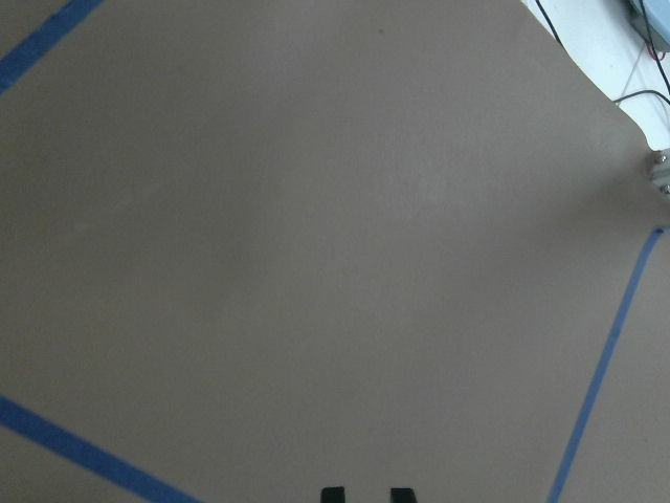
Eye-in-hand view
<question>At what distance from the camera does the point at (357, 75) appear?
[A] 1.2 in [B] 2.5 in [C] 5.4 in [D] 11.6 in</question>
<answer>[D]</answer>
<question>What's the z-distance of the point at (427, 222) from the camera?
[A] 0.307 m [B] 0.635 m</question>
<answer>[A]</answer>
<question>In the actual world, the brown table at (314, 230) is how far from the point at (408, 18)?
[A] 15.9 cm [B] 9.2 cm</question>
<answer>[A]</answer>
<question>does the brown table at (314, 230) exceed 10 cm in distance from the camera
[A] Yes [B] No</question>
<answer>[A]</answer>
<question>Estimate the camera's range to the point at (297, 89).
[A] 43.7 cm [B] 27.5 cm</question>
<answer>[B]</answer>
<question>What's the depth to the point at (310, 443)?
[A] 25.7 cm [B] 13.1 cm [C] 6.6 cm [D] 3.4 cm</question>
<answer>[A]</answer>
